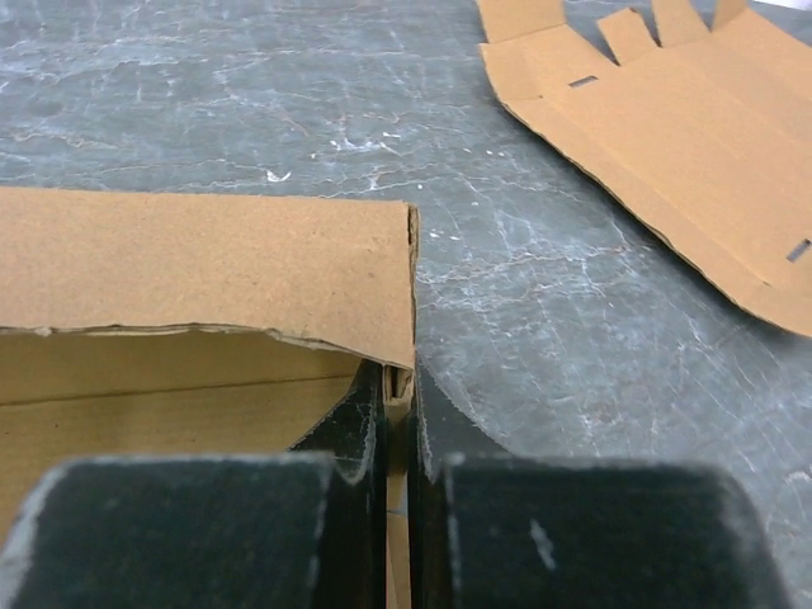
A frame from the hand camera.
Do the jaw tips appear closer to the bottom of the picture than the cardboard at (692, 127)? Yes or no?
yes
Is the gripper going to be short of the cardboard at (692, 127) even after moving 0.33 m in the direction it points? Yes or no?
no
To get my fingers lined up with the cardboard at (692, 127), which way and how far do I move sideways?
right by 20.5 cm
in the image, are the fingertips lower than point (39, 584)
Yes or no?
no
